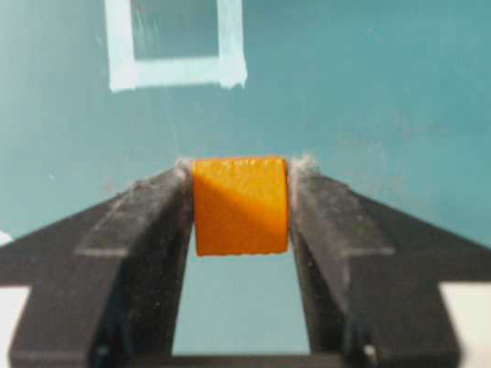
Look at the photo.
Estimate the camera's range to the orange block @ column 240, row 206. 14 cm.
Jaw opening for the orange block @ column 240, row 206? 2 cm.
